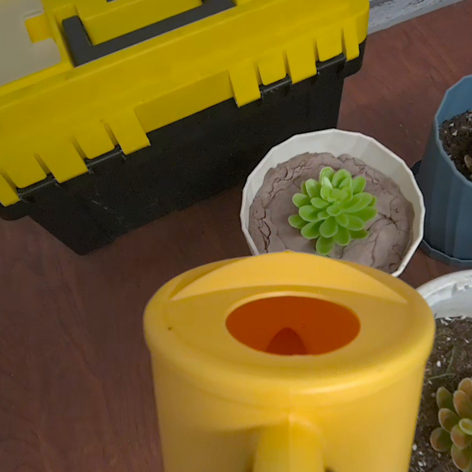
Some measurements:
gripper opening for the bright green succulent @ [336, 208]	0.064 m
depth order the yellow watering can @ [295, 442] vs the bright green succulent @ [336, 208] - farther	The bright green succulent
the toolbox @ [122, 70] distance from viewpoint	0.271 m
